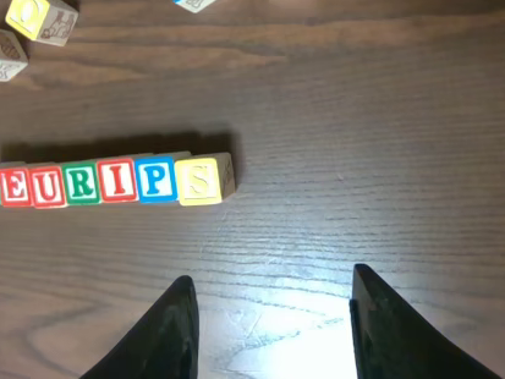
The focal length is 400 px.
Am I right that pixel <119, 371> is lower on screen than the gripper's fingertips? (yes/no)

Yes.

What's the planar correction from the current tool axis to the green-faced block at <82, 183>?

Aligning the claw with the green-faced block at <82, 183> in the gripper frame takes 12.9 cm to the left and 6.4 cm down.

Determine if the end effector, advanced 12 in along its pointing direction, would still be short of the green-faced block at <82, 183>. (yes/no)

No

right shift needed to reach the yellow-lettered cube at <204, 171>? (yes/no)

No

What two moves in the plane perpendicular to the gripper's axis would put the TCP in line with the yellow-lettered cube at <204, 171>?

The gripper should go 3.8 cm to the left and 4.4 cm down.

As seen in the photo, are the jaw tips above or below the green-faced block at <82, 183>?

In the photo, the jaw tips are below the green-faced block at <82, 183>.

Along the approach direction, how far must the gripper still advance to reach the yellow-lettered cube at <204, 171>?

Still 15.8 cm.

